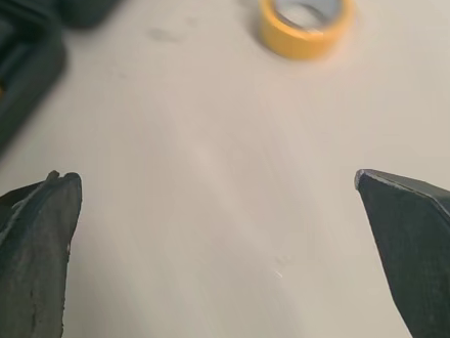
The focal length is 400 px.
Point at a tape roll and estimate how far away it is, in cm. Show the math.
Location: (307, 6)
Edges: (262, 13), (352, 13)
Apparent size = 352 − 262 = 90 px
Actual size ≈ 4.5 cm
Depth = focal length × actual size / apparent size = 400 × 4.5 / 90 = 20.0 cm
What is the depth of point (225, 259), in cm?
16.0
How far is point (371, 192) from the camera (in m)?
0.094
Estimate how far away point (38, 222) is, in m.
0.071
